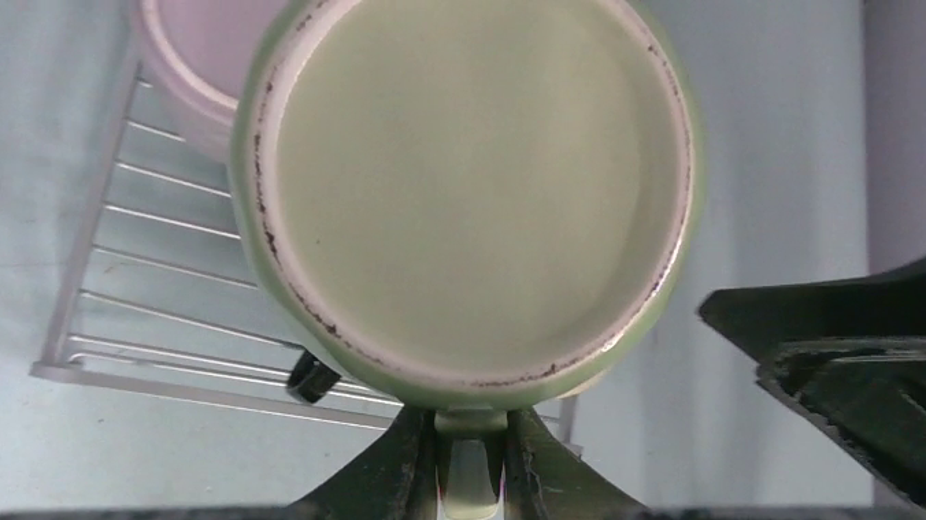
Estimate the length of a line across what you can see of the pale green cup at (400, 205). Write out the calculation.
Real span ≈ 7.4 cm
Endpoints: (236, 205), (696, 205)
Span in the image = 696 − 236 = 460 px
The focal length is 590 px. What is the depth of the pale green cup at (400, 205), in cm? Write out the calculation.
Distance from the camera = focal length × real span ÷ span in the image = 590 × 7.4 ÷ 460 = 9.5 cm
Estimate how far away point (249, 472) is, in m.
0.375
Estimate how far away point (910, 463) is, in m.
0.159
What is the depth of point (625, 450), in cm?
50.8
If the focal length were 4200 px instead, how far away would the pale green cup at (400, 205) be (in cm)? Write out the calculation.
Distance from the camera = focal length × real span ÷ span in the image = 4200 × 7.4 ÷ 460 = 67.6 cm
